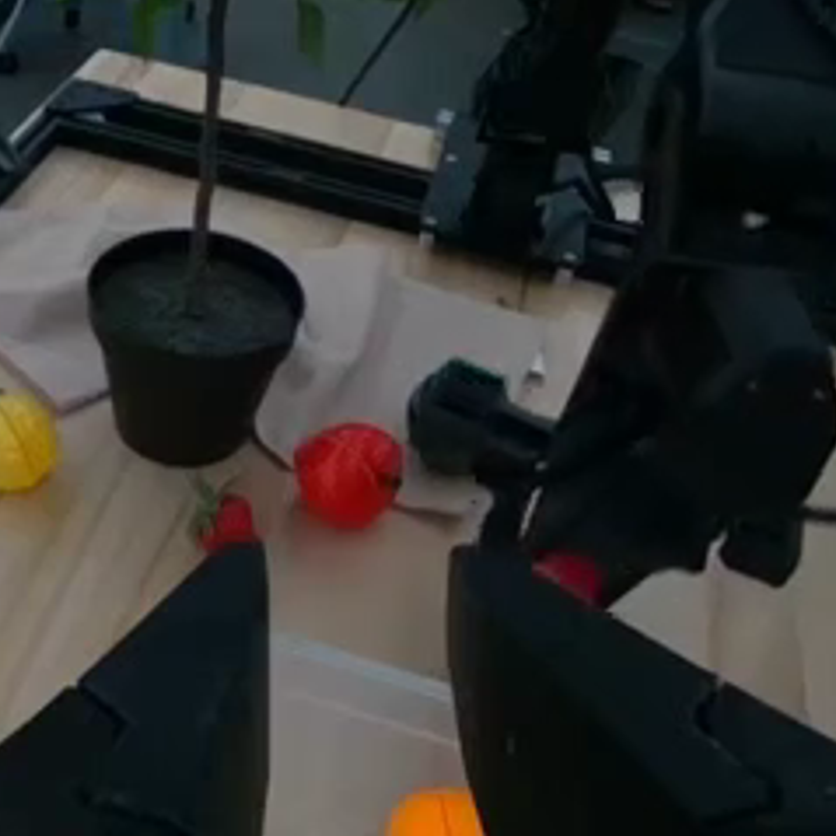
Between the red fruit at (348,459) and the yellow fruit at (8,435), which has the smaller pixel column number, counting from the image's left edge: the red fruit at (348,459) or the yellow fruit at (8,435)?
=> the yellow fruit
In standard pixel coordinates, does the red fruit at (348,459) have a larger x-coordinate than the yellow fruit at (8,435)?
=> yes
